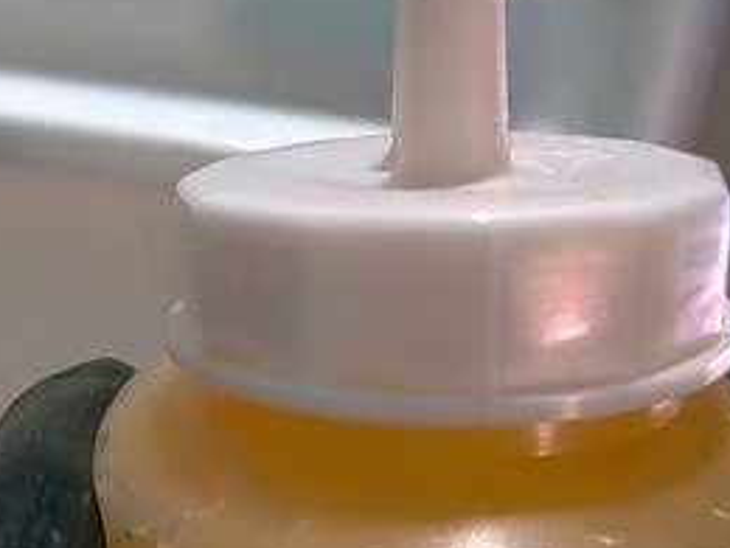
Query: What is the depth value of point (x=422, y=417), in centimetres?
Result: About 6 cm.
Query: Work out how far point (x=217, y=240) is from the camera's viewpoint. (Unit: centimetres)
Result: About 6 cm.
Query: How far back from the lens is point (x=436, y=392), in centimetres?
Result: About 6 cm.
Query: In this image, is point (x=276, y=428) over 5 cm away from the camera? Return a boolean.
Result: True
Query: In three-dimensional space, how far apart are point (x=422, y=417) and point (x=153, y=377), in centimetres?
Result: About 2 cm.
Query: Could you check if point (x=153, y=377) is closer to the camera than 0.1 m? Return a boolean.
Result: True
